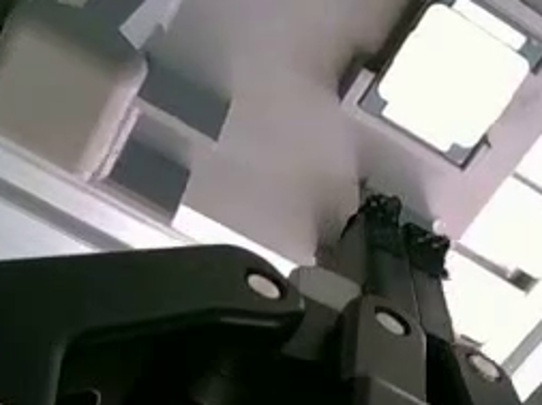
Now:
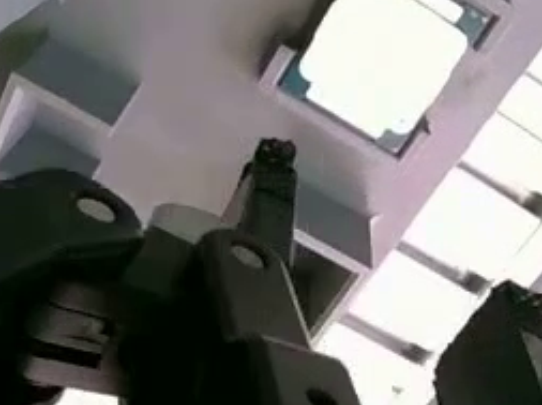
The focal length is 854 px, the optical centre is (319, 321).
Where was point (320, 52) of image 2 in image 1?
[397, 75]
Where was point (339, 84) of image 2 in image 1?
[412, 103]
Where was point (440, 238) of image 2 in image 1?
[492, 240]
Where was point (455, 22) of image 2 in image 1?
[518, 49]
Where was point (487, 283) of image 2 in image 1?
[533, 281]
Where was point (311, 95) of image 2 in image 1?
[387, 113]
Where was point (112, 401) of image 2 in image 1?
hidden
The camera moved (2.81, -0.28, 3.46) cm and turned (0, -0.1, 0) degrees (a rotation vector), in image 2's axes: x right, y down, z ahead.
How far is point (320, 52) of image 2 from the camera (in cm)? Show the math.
Same point in image 1: (397, 75)
Lens distortion: small
Without the rotation = (397, 75) rotated by (0, 0.1, 0) degrees = (399, 75)
Parallax in x = 399 - 320 = 79 px
Pixels from centre = 399 - 319 = 80 px
Depth = (focal length * move right - pixels from centre * move ahead) / parallax = (854 * 2.81 - 80 * 3.46) / 79 = (2399.74 - 276.8) / 79 = 2122.94 / 79 = 26.9 cm
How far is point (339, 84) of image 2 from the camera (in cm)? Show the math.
Same point in image 1: (412, 103)
Lens distortion: small
Without the rotation = (412, 103) rotated by (0, 0.1, 0) degrees = (414, 103)
Parallax in x = 414 - 339 = 75 px
Pixels from centre = 414 - 319 = 95 px
Depth = (focal length * move right - pixels from centre * move ahead) / parallax = (854 * 2.81 - 95 * 3.46) / 75 = (2399.74 - 328.7) / 75 = 2071.04 / 75 = 27.6 cm
